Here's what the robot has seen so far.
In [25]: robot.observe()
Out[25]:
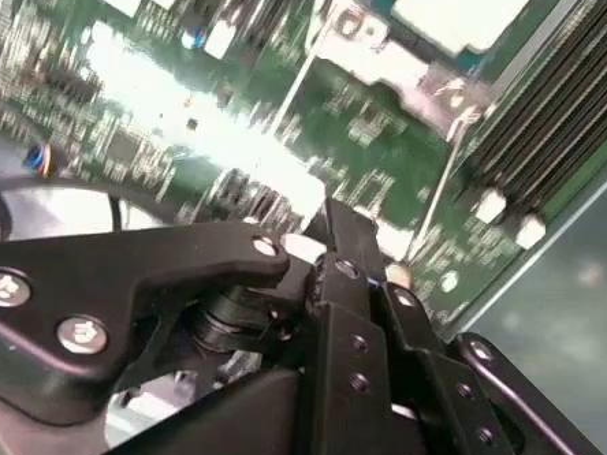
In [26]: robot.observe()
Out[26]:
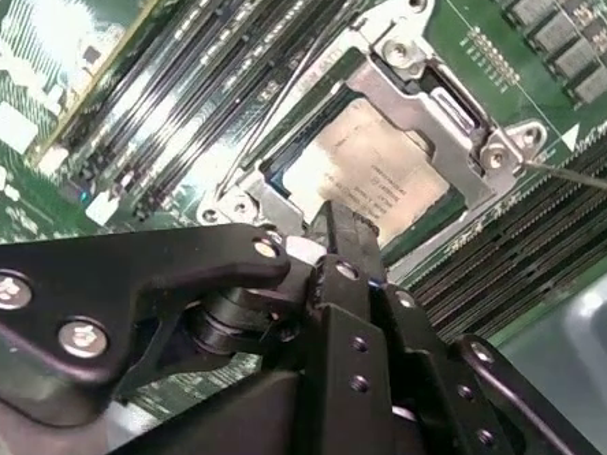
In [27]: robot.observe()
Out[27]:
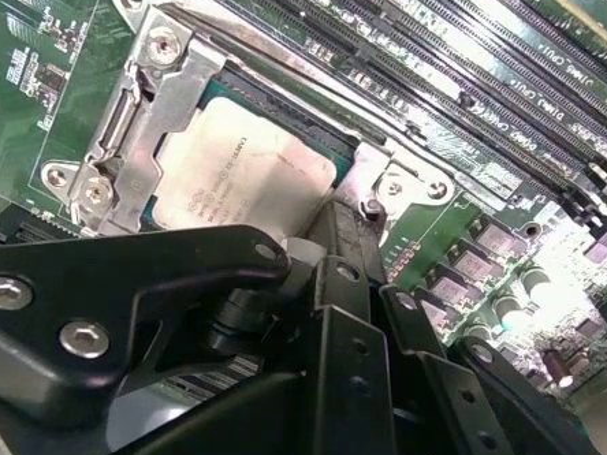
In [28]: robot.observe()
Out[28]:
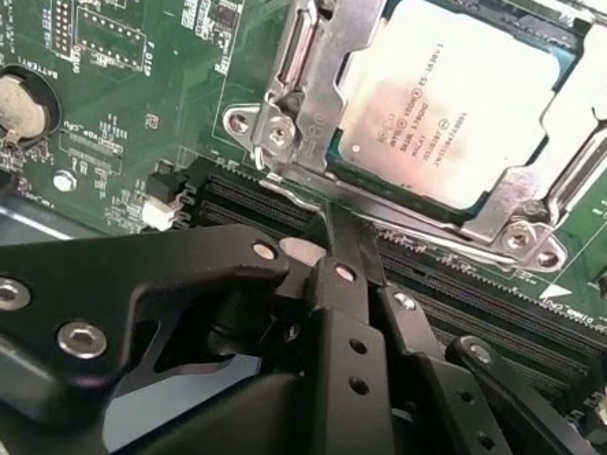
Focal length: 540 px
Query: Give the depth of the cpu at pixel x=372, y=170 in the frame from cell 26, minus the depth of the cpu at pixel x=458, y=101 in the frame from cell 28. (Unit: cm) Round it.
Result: 5 cm
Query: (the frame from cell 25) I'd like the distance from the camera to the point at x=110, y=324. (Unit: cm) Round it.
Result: 8 cm
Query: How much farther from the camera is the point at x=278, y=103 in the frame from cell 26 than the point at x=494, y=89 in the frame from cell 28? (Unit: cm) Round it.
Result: 5 cm
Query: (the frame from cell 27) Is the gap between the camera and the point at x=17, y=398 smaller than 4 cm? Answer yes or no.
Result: no
